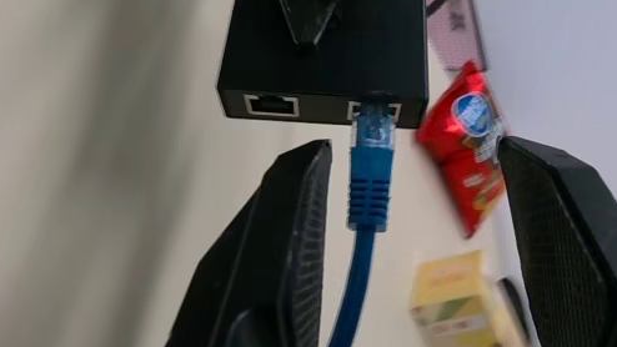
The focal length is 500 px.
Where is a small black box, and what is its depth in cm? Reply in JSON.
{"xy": [370, 56], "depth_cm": 13.4}
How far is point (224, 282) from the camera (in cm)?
6.3
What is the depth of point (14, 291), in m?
0.14
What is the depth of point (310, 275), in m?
0.07
